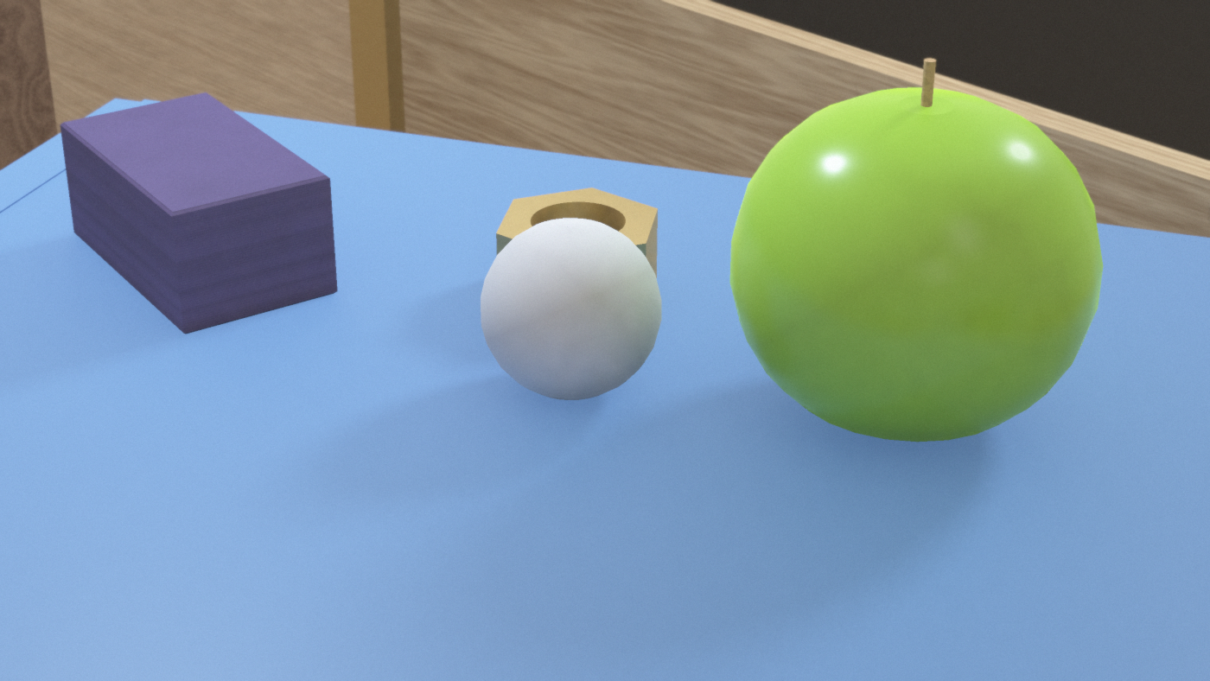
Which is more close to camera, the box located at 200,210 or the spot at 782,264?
spot at 782,264
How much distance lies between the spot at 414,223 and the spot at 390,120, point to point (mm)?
1938
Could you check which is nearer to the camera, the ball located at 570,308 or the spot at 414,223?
ball located at 570,308
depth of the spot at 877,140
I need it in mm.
425
